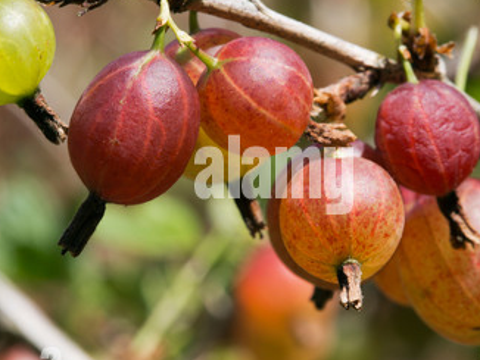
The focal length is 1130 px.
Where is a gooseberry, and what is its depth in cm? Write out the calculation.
Pixel: (130, 137)
Opposite edges: (72, 254), (168, 58)
Size in the image = √((168 - 72)² + (254 - 58)²) = 218 px
Real size ≈ 2.5 cm
Depth = focal length · real size / size in the image = 1130 · 2.5 / 218 = 13.0 cm
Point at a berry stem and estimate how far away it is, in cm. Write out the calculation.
Pixel: (178, 33)
Opposite edges: (159, 0), (209, 69)
Size in the image = √((209 - 159)² + (69 - 0)²) = 85 px
Real size ≈ 1.0 cm
Depth = focal length · real size / size in the image = 1130 · 1.0 / 85 = 13.3 cm
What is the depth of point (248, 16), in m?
0.144
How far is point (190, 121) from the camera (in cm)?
13.0
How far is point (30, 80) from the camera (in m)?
0.132
